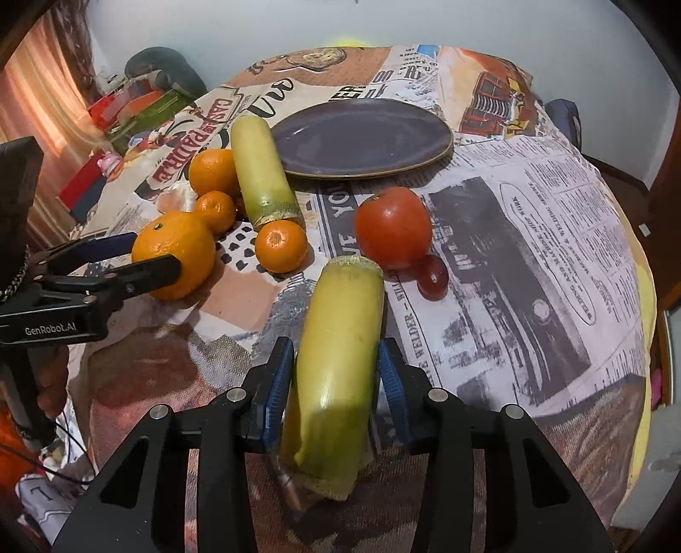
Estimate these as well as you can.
Input: Of the two, the tomato near (393, 228) and the point at (320, 383), which is closest to the camera?
Output: The point at (320, 383) sits closer.
Input: Determine the distance from the table near (553, 264) to the tomato near (393, 228). Round it.
Output: Roughly 12 cm in a straight line.
Input: Quick one: depth of the point at (181, 105)? Round it.
Output: 111 cm.
